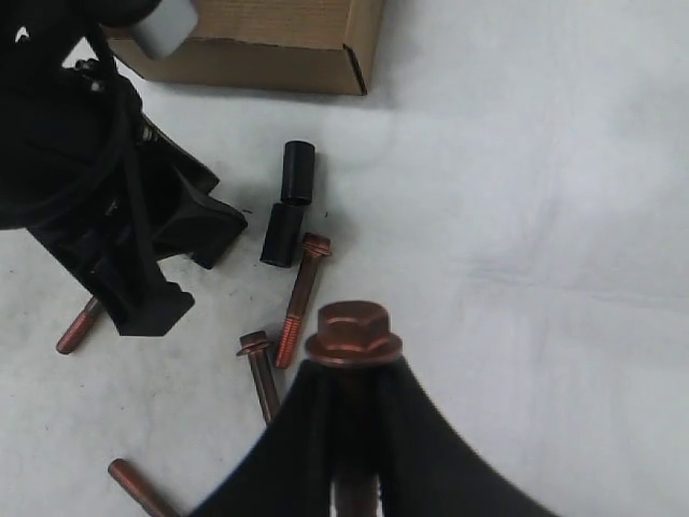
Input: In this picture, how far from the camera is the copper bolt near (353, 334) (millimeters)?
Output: 100mm
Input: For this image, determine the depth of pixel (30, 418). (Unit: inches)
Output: 12.1in
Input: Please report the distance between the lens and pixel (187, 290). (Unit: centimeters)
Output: 30.7cm
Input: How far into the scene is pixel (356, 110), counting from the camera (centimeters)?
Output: 31.3cm
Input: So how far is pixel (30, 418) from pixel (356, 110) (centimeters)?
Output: 26.0cm
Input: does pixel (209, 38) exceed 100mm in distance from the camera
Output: yes
